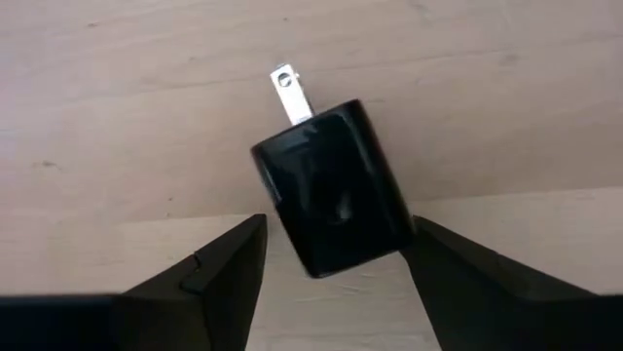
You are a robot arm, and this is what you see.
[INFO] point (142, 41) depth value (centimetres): 10.7
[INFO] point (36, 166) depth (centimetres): 11.5
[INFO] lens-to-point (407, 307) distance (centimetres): 10.5
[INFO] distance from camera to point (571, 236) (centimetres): 9.8
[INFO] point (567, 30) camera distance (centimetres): 9.4
